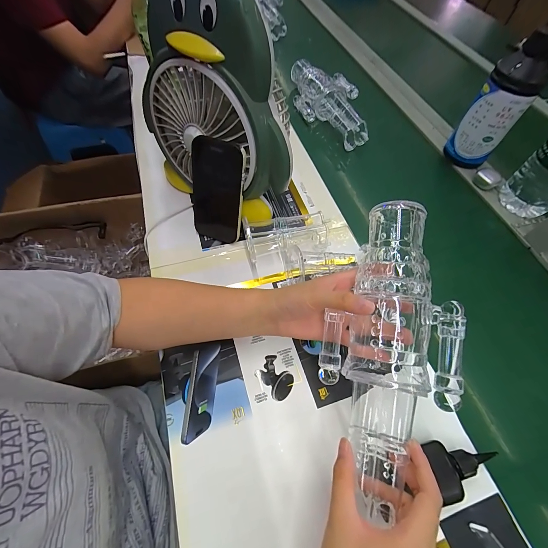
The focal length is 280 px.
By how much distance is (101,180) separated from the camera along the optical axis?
1112mm

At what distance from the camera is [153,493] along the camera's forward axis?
35.7cm

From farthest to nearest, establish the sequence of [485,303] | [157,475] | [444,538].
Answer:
1. [485,303]
2. [157,475]
3. [444,538]

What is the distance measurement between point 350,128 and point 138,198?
1.701ft

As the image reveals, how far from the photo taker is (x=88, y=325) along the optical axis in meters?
0.282

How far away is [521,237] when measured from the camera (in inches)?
19.78

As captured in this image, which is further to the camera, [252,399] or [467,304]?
[467,304]

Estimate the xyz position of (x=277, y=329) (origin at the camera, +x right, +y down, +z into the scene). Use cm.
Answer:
(0.4, 6.3, 31.3)

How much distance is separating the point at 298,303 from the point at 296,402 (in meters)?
0.139

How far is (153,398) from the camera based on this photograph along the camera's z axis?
0.455 meters

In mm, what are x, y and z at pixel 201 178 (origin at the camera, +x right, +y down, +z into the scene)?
(-144, -190, 557)

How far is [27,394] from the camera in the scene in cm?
22.6

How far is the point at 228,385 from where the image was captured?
34.5 cm

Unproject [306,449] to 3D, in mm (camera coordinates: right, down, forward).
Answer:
(37, 198, 309)

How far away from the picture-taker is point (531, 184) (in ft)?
1.735

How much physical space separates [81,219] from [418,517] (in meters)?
0.818

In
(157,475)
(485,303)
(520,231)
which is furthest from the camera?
(485,303)

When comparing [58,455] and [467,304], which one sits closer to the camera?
[58,455]

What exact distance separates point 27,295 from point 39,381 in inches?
2.91

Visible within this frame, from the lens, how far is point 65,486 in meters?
0.216

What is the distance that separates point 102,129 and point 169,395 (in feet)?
3.764

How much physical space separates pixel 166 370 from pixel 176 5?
0.420m

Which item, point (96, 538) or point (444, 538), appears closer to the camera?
point (96, 538)
